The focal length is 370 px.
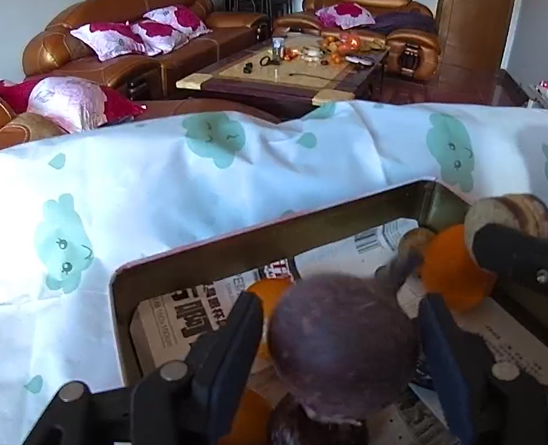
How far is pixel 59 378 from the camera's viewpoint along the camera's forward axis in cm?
15.7

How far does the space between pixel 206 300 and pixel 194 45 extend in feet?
8.667

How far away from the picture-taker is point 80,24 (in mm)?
1967

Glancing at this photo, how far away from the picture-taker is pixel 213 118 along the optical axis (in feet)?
0.821

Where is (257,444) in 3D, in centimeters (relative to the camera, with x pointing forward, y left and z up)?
(12.3, 1.0, -8.6)

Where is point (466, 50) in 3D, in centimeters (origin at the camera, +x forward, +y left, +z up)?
(346.9, -217.3, 203.2)

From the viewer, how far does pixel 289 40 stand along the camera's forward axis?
2057 mm

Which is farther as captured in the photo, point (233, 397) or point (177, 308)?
point (177, 308)

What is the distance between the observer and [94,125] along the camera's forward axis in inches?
44.07

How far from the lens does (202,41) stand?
8.244 feet

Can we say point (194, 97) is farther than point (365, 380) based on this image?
Yes

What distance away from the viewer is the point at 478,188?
25.2cm

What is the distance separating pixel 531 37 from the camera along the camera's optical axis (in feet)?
8.822

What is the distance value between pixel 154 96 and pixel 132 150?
2027mm

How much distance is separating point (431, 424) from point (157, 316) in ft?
0.475

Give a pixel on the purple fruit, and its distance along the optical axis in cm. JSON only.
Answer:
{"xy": [344, 353], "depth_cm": 8.7}

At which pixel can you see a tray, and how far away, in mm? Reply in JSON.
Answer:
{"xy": [291, 237], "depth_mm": 200}

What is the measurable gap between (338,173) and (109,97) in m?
1.300

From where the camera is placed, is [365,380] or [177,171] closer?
[365,380]
